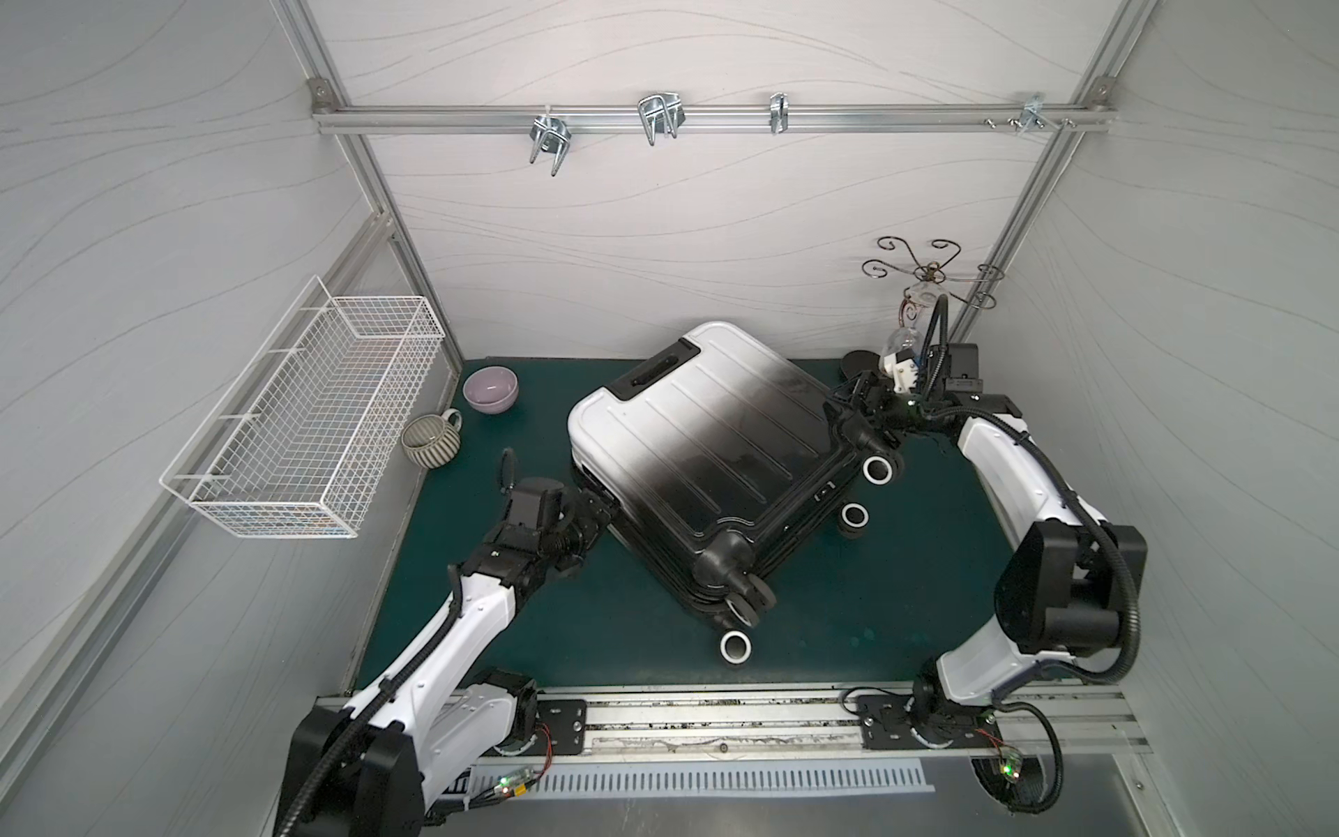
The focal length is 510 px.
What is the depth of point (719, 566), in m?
0.696
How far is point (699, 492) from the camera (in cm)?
75.4
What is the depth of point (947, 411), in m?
0.651
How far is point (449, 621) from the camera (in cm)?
50.5
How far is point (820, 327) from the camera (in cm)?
122.4
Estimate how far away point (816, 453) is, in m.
0.800
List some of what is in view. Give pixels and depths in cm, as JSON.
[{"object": "white wire basket", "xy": [299, 441], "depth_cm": 69.6}, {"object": "small metal hook clamp", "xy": [779, 120], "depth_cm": 79.6}, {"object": "aluminium cross rail", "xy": [326, 119], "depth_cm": 78.4}, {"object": "purple ceramic bowl", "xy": [490, 389], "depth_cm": 114.6}, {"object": "striped ceramic mug", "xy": [428, 439], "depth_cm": 106.8}, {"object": "metal bracket clamp", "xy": [1034, 113], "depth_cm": 78.3}]
